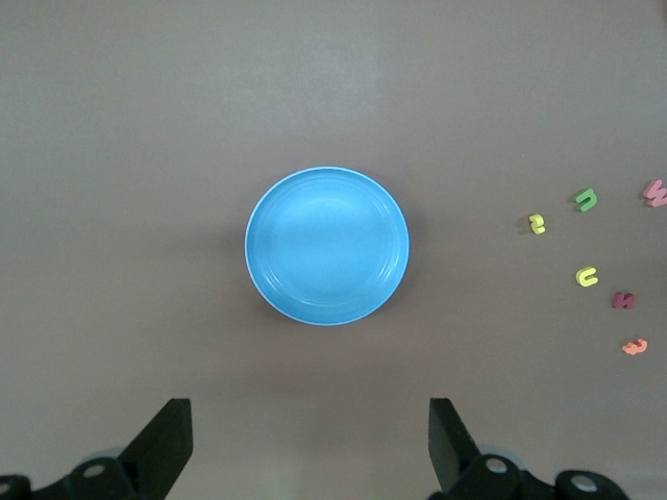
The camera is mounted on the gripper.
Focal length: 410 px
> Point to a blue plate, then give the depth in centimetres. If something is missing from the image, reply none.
327,246, 50 cm
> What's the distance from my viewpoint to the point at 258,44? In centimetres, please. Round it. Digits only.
45
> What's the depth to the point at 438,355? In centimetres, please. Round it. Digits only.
56
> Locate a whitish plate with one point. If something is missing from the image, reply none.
none
